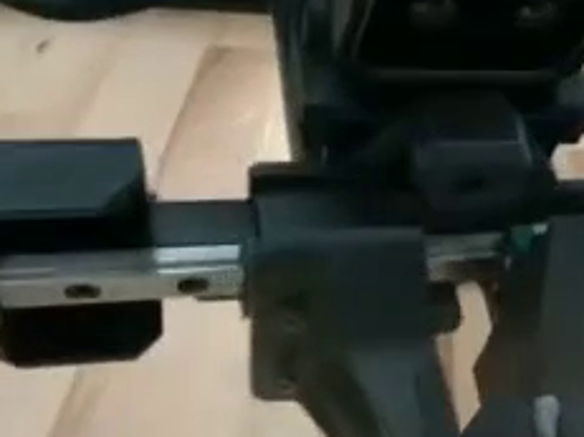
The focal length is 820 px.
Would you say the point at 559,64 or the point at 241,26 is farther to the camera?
the point at 241,26

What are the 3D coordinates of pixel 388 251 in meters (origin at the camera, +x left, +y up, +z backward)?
(-0.017, -0.006, -0.146)

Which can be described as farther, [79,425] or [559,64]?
[79,425]

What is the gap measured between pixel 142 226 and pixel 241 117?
0.934 ft

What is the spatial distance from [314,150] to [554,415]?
9.3 centimetres

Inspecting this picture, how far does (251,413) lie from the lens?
0.296m

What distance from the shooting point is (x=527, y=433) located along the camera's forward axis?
0.282ft

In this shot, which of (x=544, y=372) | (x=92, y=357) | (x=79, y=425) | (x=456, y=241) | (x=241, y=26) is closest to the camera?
(x=544, y=372)

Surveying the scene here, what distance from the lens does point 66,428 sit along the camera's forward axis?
0.297m

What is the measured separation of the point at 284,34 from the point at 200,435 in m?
0.151

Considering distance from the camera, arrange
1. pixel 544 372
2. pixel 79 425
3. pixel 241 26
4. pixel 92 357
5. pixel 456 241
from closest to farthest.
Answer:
pixel 544 372 < pixel 456 241 < pixel 92 357 < pixel 79 425 < pixel 241 26

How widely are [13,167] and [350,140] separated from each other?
0.061 meters

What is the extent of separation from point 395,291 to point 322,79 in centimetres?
5.1

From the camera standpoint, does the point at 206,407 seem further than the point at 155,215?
Yes

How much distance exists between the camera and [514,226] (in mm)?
166

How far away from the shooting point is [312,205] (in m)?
0.158

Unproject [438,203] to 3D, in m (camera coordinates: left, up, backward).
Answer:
(-0.029, 0.003, -0.160)

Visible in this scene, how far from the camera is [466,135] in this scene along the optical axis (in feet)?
0.521

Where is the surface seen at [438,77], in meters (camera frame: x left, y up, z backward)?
(-0.029, 0.027, -0.159)

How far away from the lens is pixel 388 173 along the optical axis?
16.6 centimetres

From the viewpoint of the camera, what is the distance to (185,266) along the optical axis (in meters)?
0.166

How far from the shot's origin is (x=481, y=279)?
17.4cm

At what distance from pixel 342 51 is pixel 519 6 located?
33mm
